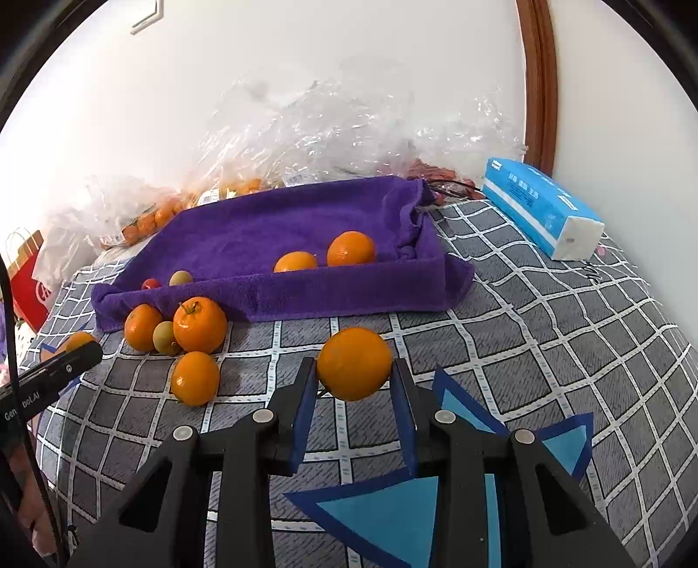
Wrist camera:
| the rounder orange at [354, 361] aperture needed | 3.1 cm |
